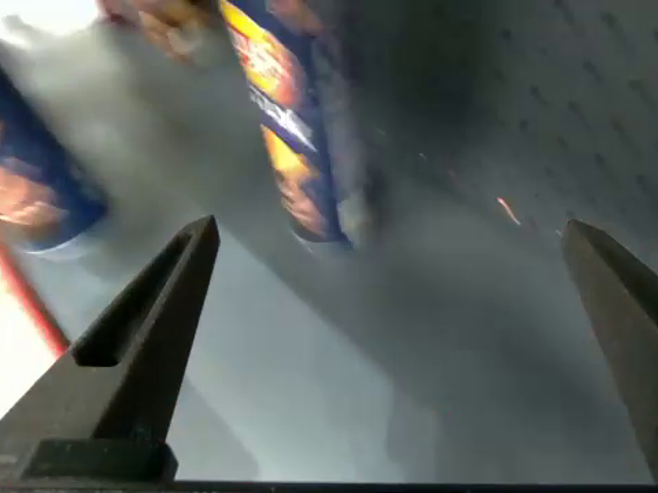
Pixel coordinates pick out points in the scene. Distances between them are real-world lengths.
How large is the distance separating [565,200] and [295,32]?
202 millimetres

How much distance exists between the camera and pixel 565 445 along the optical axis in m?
0.269

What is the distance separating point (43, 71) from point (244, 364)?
1.507 ft

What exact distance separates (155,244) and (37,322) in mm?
99

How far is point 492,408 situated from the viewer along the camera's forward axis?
287 millimetres

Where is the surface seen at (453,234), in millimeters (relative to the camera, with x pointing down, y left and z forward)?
(-10, -101, 360)

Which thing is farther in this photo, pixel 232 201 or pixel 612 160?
pixel 232 201

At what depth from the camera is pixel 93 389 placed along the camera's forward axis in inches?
2.90

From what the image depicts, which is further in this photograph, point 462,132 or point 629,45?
point 462,132

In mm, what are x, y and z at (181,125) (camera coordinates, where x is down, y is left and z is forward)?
(-120, 144, 453)

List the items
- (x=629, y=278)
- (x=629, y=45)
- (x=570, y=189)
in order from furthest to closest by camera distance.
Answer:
(x=570, y=189) > (x=629, y=45) > (x=629, y=278)

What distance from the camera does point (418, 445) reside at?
0.281 m

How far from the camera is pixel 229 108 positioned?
45.4 cm

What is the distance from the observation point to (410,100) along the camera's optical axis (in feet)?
1.131

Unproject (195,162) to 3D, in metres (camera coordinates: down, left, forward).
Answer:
(-0.078, 0.122, 0.423)

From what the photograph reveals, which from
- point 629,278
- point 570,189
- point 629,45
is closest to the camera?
point 629,278

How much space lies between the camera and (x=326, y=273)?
14.03 inches

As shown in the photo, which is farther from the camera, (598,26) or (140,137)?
(140,137)

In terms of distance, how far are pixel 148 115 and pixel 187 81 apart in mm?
59

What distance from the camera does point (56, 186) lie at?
322 mm

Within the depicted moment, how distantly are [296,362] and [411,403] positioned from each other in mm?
84

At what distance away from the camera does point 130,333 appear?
90 mm

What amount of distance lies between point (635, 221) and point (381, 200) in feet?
0.621
